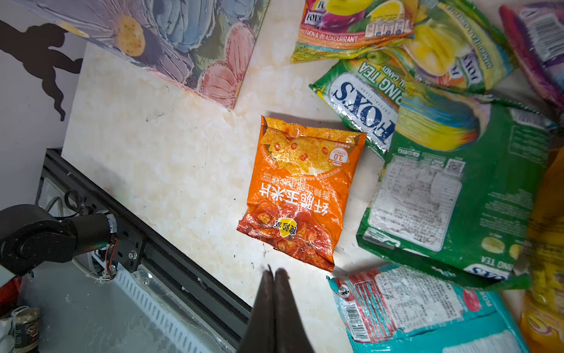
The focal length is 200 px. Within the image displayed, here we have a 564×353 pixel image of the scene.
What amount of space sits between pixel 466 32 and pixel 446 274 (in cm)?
20.4

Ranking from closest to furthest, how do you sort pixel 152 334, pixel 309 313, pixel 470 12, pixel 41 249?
pixel 470 12
pixel 309 313
pixel 41 249
pixel 152 334

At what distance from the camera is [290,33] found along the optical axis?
267 millimetres

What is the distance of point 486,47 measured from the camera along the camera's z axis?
0.18 m

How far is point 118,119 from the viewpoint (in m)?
0.40

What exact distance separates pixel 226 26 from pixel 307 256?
0.27m

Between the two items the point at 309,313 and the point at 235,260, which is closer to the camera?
the point at 309,313

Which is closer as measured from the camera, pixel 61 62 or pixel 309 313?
pixel 309 313

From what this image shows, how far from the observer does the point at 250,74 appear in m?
0.29

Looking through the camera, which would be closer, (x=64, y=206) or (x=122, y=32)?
(x=122, y=32)

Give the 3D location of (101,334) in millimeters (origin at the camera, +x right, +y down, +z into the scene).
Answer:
(-342, 309, 392)

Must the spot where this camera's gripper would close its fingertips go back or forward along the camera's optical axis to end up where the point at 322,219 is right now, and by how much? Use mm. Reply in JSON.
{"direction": "forward", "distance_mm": 136}

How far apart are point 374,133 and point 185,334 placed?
15.22 inches

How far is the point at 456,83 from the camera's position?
0.598 feet

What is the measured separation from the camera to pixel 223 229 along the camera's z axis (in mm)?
300

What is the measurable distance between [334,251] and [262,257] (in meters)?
0.10

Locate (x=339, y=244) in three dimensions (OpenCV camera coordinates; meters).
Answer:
(0.080, 0.088, 0.240)

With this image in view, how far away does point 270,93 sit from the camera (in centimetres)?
27.7

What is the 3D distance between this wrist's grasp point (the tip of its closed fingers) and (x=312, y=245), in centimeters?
15.0

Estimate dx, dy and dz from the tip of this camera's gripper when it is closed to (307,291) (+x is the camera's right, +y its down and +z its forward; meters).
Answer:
(0.044, 0.097, 0.157)

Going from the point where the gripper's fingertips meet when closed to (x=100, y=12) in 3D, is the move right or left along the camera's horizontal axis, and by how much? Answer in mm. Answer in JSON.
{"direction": "left", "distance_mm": 125}

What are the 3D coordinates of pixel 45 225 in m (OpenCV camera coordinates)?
(-0.325, 0.078, 0.282)

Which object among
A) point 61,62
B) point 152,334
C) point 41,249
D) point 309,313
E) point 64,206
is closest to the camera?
point 309,313

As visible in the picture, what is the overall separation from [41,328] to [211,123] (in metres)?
0.65

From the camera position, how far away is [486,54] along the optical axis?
17.9 centimetres

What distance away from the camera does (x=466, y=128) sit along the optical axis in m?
0.16

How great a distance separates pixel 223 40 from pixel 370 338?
33.8 cm
